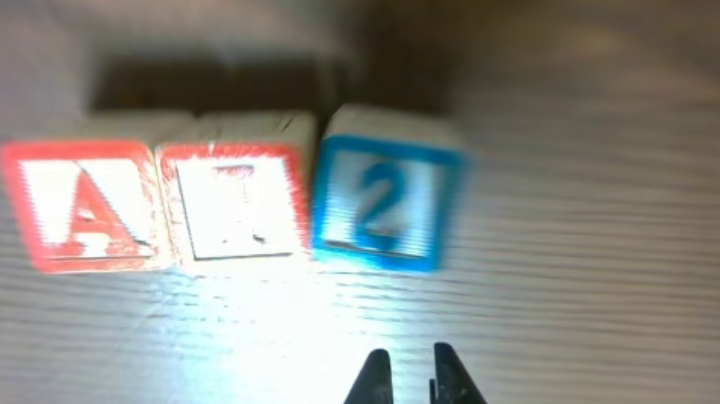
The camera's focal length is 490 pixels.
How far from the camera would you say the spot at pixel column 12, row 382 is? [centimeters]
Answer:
About 15.5 centimeters.
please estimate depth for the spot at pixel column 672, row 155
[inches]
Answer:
About 5.0 inches.
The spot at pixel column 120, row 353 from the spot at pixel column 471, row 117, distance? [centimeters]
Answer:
About 12.3 centimeters.
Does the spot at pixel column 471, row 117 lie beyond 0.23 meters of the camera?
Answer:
No.
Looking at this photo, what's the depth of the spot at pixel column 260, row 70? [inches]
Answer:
About 4.7 inches.
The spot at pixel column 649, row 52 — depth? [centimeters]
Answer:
About 11.7 centimeters.
